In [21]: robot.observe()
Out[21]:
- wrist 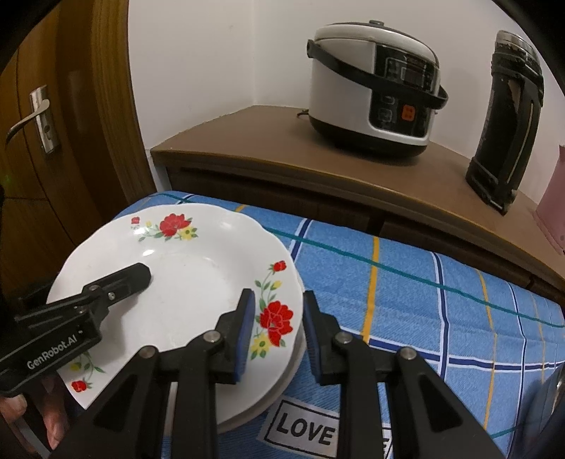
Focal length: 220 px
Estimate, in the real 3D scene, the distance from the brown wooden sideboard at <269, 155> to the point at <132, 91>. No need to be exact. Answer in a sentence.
That's roughly 271 millimeters.
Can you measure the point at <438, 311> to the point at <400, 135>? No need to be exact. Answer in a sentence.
It comes to 258 millimeters.
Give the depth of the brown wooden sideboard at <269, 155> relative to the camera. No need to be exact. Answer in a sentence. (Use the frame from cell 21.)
That's 304 millimeters.
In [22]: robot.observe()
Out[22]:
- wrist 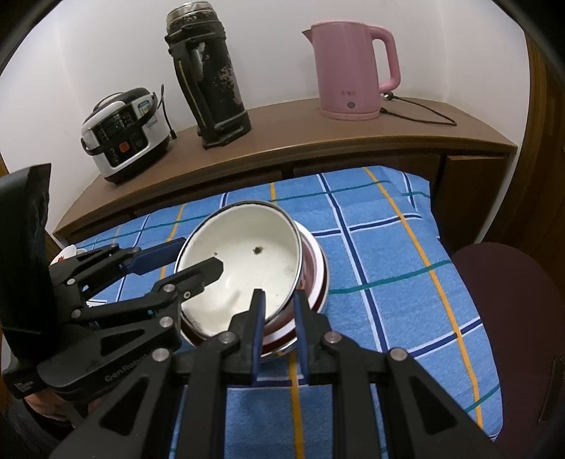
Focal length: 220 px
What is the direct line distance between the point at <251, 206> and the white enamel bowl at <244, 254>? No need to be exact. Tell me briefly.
Looks like 44 millimeters.
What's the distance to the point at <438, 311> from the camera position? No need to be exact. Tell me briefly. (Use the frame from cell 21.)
175 millimeters.
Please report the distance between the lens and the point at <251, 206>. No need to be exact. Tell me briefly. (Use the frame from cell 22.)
176 millimeters.
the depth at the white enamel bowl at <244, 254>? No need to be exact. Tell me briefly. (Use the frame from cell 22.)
Looks like 192 millimeters.
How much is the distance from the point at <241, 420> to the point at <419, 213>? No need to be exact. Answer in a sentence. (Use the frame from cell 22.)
The distance is about 347 millimeters.
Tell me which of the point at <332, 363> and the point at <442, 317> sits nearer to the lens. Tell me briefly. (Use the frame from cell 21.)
The point at <332, 363>.
